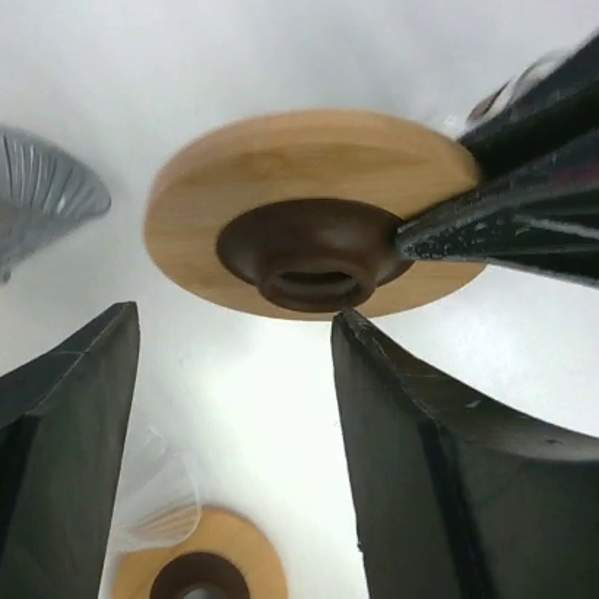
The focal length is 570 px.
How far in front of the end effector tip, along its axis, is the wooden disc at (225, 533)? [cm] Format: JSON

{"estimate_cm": 2.0}

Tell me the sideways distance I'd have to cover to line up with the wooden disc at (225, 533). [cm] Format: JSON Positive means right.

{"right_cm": -0.3}

